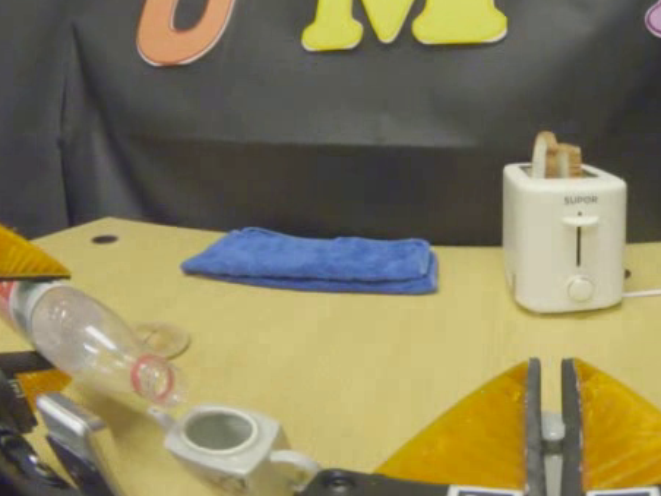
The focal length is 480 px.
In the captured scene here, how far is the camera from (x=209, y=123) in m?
0.847

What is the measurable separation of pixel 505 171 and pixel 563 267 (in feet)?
0.707

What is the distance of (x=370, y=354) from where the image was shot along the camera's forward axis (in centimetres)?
44.3

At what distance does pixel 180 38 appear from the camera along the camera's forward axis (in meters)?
0.855

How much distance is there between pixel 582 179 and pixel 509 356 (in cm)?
22.7

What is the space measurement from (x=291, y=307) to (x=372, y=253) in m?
0.173

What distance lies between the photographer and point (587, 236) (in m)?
0.425

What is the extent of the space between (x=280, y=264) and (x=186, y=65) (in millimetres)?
507

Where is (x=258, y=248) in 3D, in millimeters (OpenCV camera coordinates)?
(-113, 4, 725)

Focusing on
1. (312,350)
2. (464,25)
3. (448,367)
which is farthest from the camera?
(464,25)

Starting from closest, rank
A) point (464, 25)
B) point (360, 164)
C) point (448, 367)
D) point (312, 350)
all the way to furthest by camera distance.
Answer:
point (448, 367), point (312, 350), point (464, 25), point (360, 164)

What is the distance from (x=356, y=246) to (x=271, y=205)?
8.07 inches

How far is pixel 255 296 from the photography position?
1.986 feet

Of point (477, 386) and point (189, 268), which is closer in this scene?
point (477, 386)

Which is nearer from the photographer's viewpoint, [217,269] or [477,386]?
[477,386]

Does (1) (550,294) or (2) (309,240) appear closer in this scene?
(1) (550,294)

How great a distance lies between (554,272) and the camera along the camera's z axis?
451 mm

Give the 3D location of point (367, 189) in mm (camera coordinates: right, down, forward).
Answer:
(61, -106, 756)

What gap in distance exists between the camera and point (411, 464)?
0.099 m

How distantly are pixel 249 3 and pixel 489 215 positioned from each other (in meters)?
0.618

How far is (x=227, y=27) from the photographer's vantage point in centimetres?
80.1

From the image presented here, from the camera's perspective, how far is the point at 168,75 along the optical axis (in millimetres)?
874

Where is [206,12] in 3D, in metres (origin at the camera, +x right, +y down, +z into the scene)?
(-0.297, -0.481, 0.820)
